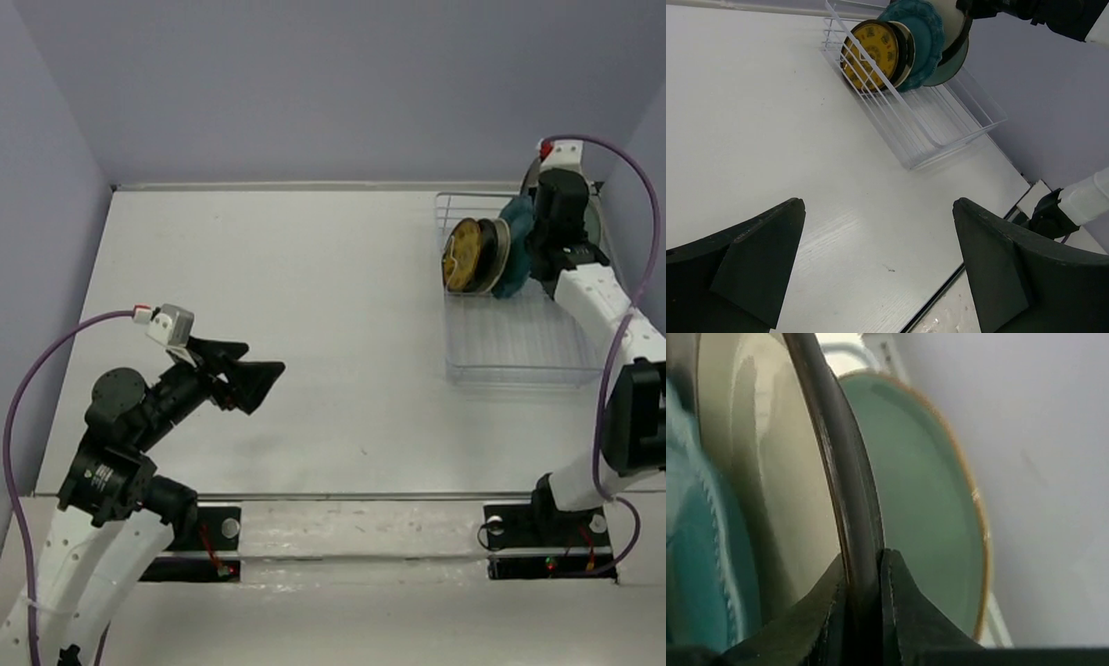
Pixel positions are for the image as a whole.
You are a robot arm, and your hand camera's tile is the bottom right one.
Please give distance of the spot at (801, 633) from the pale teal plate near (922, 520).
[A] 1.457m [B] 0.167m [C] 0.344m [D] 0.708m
[B] 0.167m
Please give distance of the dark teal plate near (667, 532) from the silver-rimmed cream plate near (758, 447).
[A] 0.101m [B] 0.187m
[A] 0.101m
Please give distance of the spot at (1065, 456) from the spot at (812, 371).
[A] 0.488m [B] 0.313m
[B] 0.313m
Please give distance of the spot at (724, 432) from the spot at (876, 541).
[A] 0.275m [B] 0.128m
[B] 0.128m
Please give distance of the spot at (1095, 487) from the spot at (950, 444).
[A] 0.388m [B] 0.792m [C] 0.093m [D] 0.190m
[D] 0.190m
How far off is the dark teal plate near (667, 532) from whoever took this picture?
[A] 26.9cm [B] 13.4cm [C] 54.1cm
[A] 26.9cm
